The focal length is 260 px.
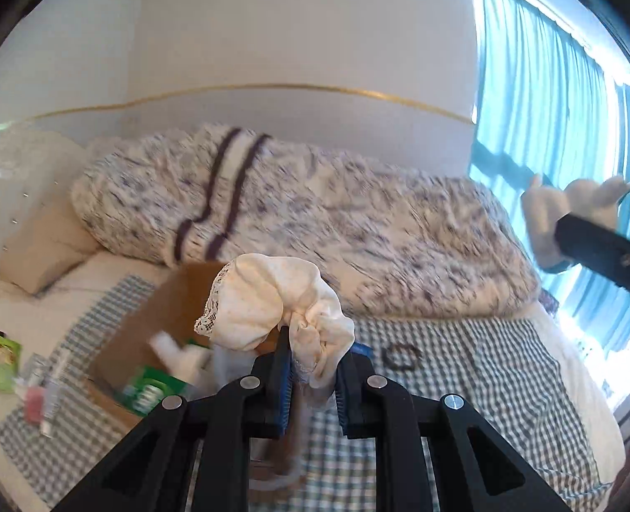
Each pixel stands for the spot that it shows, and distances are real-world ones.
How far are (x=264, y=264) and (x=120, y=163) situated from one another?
2.909ft

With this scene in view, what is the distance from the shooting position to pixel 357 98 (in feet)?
3.483

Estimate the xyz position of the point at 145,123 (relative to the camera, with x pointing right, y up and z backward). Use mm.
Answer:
(-1014, 817, -1144)

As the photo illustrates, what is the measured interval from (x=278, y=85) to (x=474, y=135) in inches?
41.36

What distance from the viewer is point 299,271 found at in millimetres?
115

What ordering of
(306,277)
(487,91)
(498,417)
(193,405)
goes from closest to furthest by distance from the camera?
(193,405) < (306,277) < (498,417) < (487,91)

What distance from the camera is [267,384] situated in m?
0.079

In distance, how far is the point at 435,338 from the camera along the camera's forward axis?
46.7 cm

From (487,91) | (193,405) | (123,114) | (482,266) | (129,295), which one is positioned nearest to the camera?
(193,405)

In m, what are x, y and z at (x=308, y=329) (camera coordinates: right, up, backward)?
(-0.003, -0.030, -0.101)

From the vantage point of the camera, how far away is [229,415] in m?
0.060

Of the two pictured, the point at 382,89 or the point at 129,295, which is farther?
the point at 382,89

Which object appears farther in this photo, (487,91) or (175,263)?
(487,91)

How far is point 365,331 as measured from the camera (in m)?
0.479

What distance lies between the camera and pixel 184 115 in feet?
3.700

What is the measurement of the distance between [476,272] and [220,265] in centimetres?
57.2

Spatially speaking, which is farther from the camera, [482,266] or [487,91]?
[487,91]

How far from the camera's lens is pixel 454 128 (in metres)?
1.064

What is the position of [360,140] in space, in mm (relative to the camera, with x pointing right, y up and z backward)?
(222, 563, -1149)

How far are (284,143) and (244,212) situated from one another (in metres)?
0.320

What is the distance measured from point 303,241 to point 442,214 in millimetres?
415

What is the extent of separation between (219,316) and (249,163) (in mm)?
748

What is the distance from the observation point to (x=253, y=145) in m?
0.795
